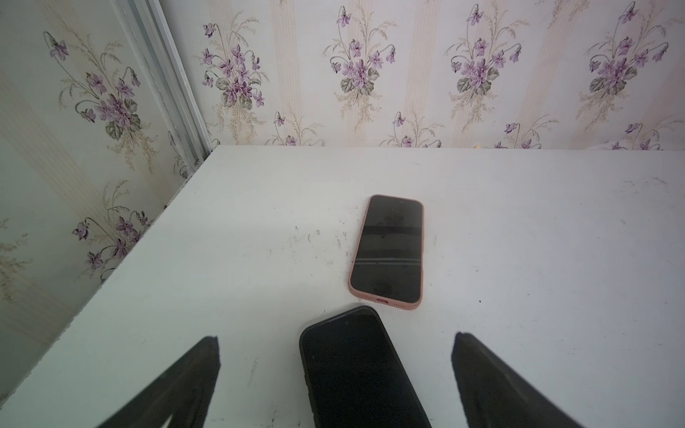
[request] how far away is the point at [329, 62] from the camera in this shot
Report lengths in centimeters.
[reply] approx. 42.9 centimeters
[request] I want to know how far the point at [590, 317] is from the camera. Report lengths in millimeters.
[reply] approx. 223 millimeters
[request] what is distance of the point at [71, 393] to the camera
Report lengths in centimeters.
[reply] approx. 19.2 centimeters
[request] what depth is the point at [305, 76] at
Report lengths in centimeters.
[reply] approx. 44.1 centimeters
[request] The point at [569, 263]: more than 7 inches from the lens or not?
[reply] yes
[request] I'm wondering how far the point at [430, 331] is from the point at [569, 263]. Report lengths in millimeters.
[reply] approx. 186 millimeters
